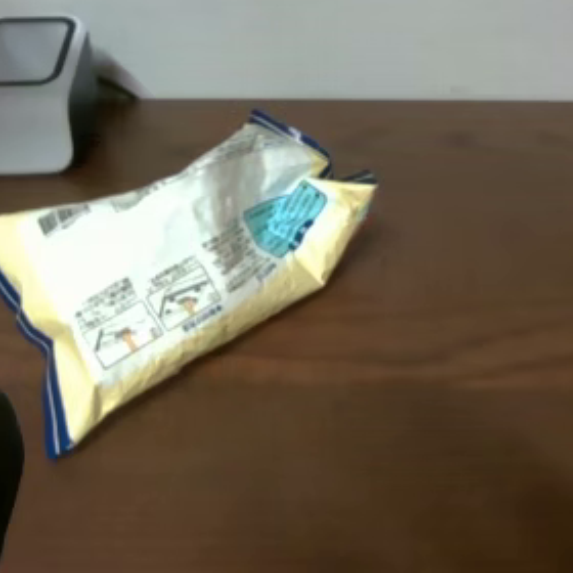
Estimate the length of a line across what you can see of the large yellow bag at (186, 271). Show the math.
Actual size ≈ 18.1 cm
Endpoints: (25, 336), (371, 198)
Size in pixels = √((371 - 25)² + (336 - 198)²) = 373 px
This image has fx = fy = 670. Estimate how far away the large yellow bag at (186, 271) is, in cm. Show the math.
Distance = focal length · actual size / size in pixels = 670 · 18.1 / 373 = 32.5 cm
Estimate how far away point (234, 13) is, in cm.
56.6
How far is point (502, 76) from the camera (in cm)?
59.1
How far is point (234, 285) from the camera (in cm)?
31.9
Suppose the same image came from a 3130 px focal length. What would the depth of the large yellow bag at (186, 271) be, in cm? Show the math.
Distance = focal length · actual size / size in pixels = 3130 · 18.1 / 373 = 151.9 cm
